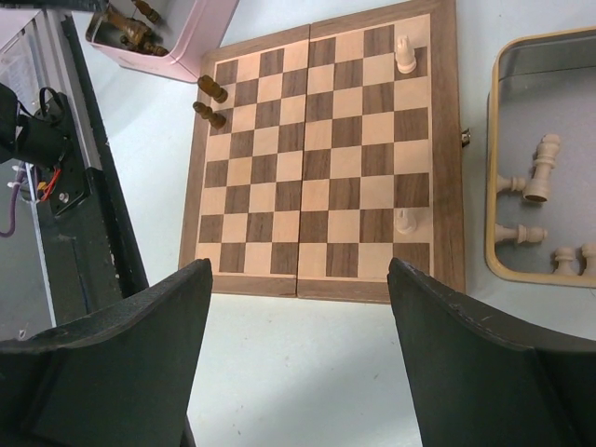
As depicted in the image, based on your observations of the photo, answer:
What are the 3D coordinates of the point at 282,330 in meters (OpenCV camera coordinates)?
(-0.019, 0.104, 0.361)

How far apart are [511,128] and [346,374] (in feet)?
0.854

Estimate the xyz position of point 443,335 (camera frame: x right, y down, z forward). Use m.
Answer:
(0.036, 0.028, 0.092)

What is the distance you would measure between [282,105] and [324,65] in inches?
2.29

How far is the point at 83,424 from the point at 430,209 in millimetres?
284

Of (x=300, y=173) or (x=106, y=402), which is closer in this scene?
(x=106, y=402)

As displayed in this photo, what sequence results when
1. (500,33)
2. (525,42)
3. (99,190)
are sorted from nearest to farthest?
1. (525,42)
2. (500,33)
3. (99,190)

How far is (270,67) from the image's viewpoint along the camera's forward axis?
39.5 cm

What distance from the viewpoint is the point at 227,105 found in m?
0.409

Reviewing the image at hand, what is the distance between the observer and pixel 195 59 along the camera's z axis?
44.0 centimetres

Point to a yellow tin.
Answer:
[491,168]

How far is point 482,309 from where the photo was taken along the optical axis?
0.091 metres

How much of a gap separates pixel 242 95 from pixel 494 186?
0.900ft

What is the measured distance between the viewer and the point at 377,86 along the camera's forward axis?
1.123ft

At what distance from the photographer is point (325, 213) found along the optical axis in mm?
339

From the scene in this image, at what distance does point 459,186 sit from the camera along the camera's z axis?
11.76 inches

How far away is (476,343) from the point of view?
7.5 cm

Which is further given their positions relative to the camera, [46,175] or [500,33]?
[46,175]
